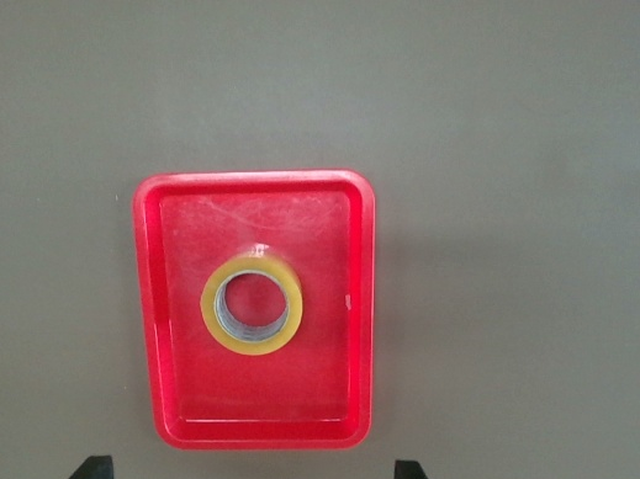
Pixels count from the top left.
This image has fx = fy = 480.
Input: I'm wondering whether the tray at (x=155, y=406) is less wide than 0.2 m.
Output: No
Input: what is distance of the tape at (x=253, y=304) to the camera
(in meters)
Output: 0.575 m
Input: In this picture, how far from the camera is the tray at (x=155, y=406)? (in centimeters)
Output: 58.4 cm
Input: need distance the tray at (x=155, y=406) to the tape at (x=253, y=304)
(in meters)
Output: 0.174 m
